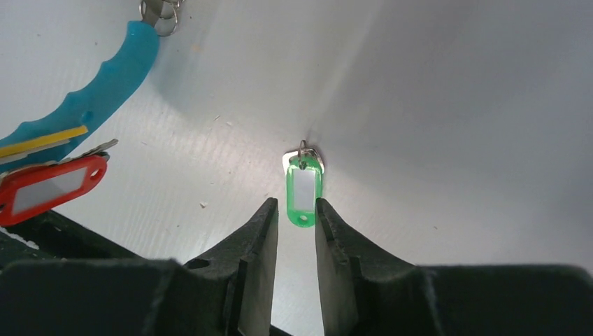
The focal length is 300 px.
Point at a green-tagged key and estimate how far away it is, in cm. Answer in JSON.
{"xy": [305, 164], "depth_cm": 18.2}
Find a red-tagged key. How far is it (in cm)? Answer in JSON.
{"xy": [38, 188], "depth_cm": 11.3}
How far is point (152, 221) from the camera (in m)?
0.22
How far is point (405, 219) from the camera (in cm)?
19.0
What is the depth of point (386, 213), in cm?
19.1
